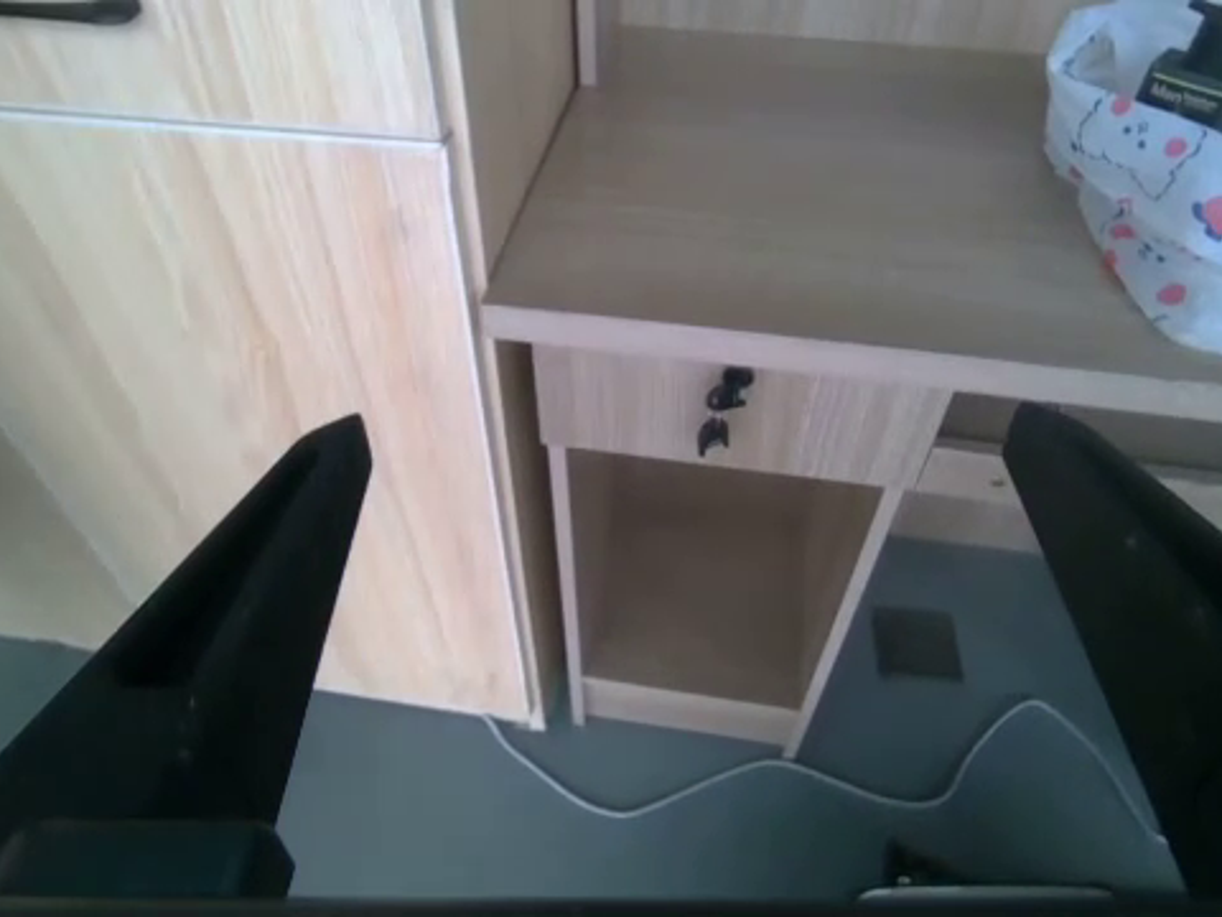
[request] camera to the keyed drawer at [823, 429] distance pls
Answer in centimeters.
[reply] about 60.0 centimeters
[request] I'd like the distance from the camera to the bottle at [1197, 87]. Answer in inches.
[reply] about 22.2 inches
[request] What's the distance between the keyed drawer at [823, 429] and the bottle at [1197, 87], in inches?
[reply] about 13.4 inches
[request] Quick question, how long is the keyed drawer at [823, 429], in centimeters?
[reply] about 28.4 centimeters
